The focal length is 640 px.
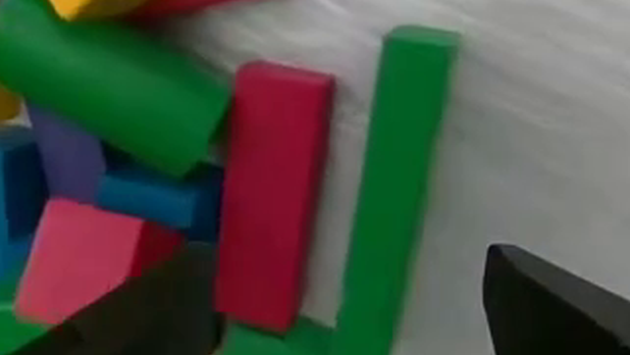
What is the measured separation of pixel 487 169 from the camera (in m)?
0.172

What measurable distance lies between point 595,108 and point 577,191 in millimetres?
22

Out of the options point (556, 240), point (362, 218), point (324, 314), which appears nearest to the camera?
point (362, 218)

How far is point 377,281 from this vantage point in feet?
0.509

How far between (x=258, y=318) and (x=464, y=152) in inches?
2.95

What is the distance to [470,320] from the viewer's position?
186mm

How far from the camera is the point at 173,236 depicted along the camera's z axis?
0.165 m

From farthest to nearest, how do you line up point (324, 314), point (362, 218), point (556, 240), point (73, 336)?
point (324, 314), point (556, 240), point (362, 218), point (73, 336)

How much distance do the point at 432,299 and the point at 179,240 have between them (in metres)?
0.075

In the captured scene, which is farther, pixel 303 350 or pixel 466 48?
pixel 303 350

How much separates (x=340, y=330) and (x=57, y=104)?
3.59 inches

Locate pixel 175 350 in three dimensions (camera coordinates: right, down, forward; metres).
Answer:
(-0.016, 0.020, 0.075)

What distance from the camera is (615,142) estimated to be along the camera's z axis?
0.527 ft

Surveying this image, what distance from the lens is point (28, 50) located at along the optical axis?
0.154 m

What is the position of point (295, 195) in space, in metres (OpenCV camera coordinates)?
(-0.005, 0.005, 0.171)

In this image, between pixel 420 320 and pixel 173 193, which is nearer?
pixel 173 193

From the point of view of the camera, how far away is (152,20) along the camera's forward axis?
18.6 cm

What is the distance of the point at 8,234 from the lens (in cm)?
18.8

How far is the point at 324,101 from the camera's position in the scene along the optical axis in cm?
16.7

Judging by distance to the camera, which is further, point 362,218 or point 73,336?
point 362,218

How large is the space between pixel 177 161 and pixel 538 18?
97 mm

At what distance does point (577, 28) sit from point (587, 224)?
51 mm

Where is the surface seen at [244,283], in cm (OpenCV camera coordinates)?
(-2.0, 3.0, 18.3)
